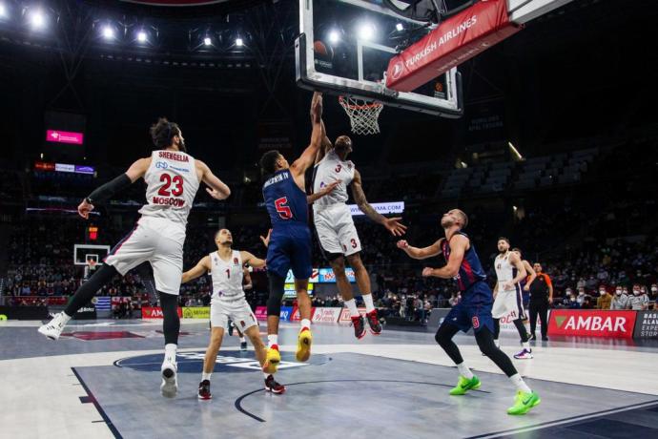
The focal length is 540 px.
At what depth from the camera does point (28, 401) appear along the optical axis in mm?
5750

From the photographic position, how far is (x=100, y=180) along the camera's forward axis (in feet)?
124

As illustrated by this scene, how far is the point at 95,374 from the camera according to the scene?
772 centimetres

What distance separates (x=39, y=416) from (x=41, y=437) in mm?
811

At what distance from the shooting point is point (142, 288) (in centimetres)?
3269

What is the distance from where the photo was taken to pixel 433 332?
1814cm

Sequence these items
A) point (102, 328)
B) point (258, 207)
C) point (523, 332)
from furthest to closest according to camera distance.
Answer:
point (258, 207) → point (102, 328) → point (523, 332)

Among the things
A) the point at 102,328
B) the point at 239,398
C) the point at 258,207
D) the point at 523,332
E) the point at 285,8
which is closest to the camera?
the point at 239,398

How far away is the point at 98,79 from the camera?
3650 centimetres

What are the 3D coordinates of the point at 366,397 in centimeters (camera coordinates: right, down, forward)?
(42, 199, 602)

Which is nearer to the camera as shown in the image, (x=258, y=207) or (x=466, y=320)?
(x=466, y=320)

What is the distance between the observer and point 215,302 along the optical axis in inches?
268

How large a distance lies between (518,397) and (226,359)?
596 cm

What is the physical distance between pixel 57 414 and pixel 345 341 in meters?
9.88

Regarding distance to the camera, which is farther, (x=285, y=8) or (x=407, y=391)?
(x=285, y=8)

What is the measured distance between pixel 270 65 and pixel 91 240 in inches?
629

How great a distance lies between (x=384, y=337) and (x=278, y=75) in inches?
990

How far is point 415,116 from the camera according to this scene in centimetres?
3938

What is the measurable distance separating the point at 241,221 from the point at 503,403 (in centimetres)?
3595

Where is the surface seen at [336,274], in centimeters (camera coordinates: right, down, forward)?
(9, 67, 657)

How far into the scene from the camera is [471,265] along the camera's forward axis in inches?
238

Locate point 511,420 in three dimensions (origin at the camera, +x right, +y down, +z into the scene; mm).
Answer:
(1673, 1839, 4930)

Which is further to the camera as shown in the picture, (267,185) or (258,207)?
(258,207)
